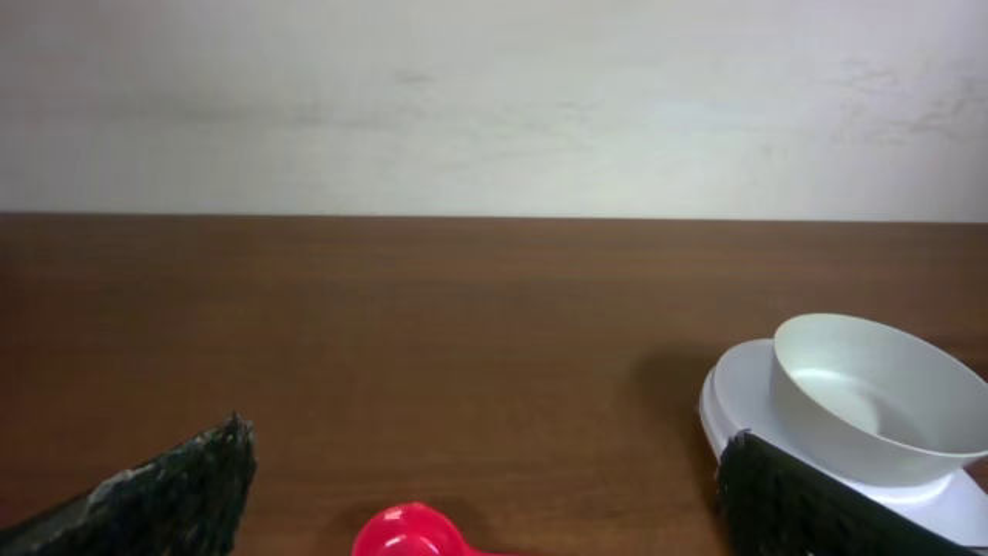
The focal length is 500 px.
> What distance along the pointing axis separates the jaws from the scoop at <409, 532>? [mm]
115 mm.
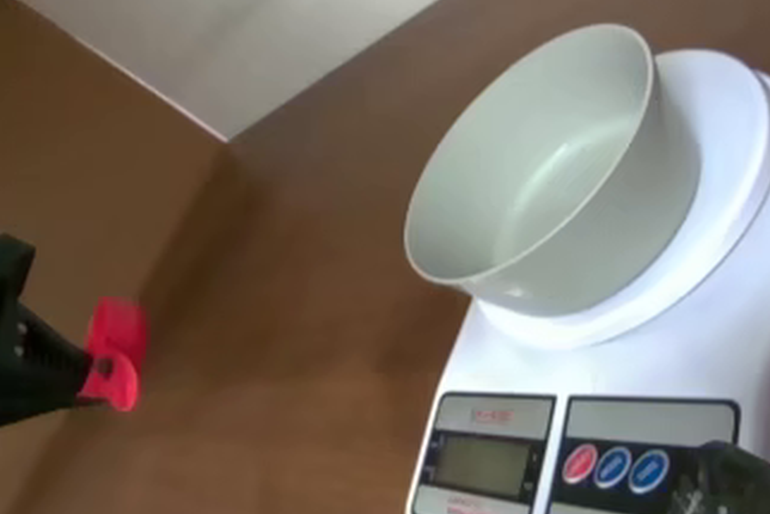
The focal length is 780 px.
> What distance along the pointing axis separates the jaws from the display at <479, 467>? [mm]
164 mm.
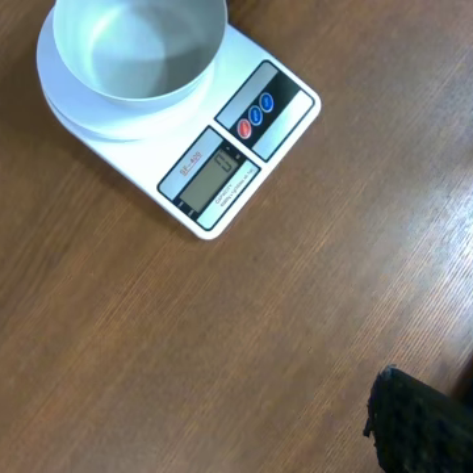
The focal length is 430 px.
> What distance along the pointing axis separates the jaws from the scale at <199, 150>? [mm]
266 mm.
